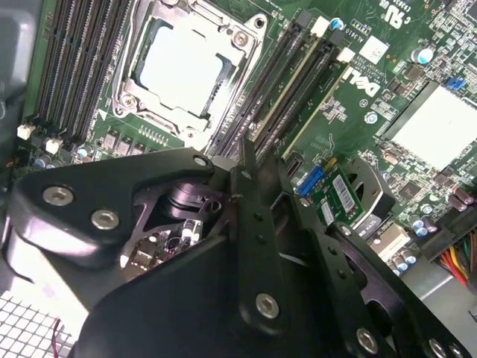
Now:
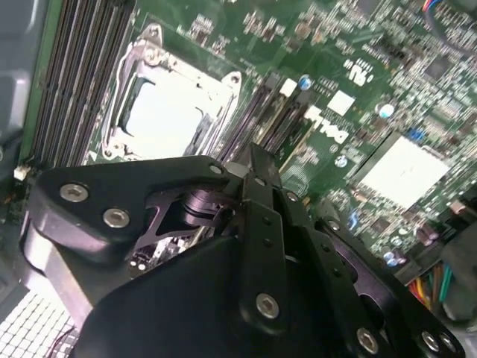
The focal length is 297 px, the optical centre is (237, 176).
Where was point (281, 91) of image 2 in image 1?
[311, 32]
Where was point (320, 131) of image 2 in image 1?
[350, 82]
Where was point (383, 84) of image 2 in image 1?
[421, 27]
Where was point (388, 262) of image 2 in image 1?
[417, 231]
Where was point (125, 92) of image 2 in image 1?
[139, 38]
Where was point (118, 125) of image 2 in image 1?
[130, 78]
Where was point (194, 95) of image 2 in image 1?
[215, 41]
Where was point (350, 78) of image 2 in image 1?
[386, 20]
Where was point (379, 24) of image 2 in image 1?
out of view
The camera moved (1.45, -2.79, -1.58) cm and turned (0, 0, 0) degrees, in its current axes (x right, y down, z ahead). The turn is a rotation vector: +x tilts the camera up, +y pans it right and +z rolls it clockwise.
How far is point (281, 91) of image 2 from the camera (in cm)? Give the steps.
Match in image 1: (311, 32)
Lens distortion: small
Without the rotation = (311, 32) rotated by (0, 0, 0) degrees = (311, 32)
Parallax in y = 32 - 91 = -59 px
Pixels from centre = 32 - 176 = -144 px
Depth = (focal length × move down - pixels from centre × move ahead) / parallax = (297 × (-2.79) - (-144) × (-1.58)) / (-59) = (-828.63 - 227.52) / (-59) = -1056.15 / (-59) = 17.9 cm
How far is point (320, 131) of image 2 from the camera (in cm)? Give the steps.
Match in image 1: (350, 82)
Lens distortion: small
Without the rotation = (350, 82) rotated by (0, 0, 0) degrees = (350, 82)
Parallax in y = 82 - 131 = -49 px
Pixels from centre = 82 - 176 = -94 px
Depth = (focal length × move down - pixels from centre × move ahead) / parallax = (297 × (-2.79) - (-94) × (-1.58)) / (-49) = (-828.63 - 148.52) / (-49) = -977.15 / (-49) = 19.9 cm
